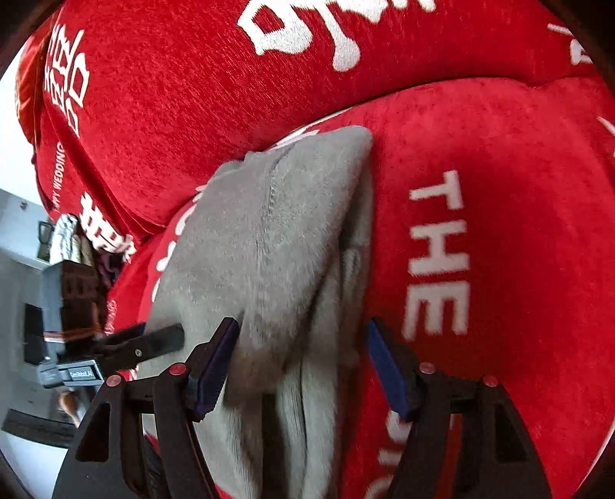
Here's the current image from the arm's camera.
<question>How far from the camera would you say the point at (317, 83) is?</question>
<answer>~17.9 centimetres</answer>
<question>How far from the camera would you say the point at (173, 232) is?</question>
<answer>~41.8 centimetres</answer>
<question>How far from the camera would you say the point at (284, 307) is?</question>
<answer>~11.8 centimetres</answer>
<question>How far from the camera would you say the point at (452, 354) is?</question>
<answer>~9.0 centimetres</answer>
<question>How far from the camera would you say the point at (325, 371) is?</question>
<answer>~10.8 centimetres</answer>
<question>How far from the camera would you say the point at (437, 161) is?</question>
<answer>~13.2 centimetres</answer>
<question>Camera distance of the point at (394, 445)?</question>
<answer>~8.6 centimetres</answer>
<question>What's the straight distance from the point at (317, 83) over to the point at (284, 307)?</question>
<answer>~20.4 centimetres</answer>
